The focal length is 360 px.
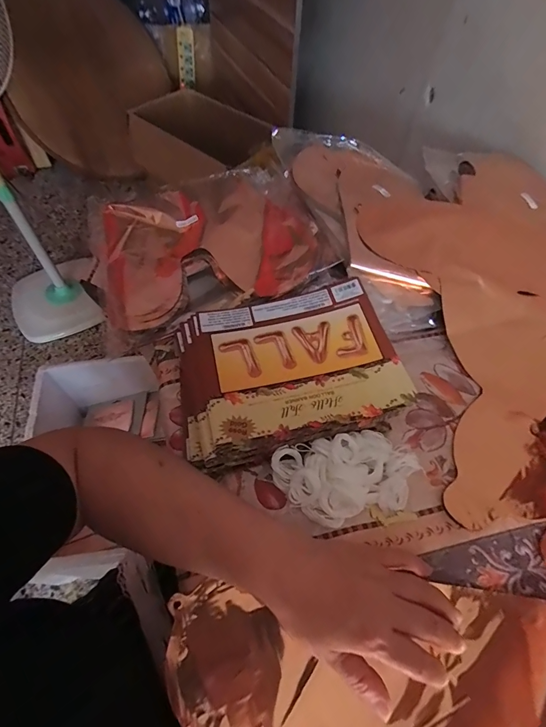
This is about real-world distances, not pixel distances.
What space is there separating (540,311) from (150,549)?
1.588 feet

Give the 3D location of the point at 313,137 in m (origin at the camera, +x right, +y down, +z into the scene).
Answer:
(0.059, -0.327, 0.519)

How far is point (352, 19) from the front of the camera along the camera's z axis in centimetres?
123.9

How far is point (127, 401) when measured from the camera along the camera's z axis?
1010 mm

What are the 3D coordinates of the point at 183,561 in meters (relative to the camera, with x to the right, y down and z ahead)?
(-0.070, 0.155, 0.282)

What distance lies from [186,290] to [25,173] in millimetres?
1745

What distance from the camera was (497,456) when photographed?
364mm

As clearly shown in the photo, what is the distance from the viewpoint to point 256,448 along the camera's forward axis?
329 mm

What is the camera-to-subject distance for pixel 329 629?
247 millimetres

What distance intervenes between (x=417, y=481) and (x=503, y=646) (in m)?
0.13

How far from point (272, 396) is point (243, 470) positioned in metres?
0.08

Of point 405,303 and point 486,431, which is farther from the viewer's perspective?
point 405,303

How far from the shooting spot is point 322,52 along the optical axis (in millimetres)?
1354

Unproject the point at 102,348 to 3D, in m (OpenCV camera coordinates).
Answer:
(-0.581, -0.052, 1.225)

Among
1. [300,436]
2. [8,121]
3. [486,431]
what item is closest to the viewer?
[300,436]

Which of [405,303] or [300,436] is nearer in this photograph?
[300,436]

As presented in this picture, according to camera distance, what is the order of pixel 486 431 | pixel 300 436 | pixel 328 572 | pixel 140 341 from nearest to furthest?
1. pixel 328 572
2. pixel 300 436
3. pixel 486 431
4. pixel 140 341

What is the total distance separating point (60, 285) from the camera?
1.29 m

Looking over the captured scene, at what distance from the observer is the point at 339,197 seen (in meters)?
0.48

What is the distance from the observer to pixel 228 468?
347 mm

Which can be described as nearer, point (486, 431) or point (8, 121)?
point (486, 431)

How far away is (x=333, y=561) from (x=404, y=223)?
0.39m

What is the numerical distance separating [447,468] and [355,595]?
164mm
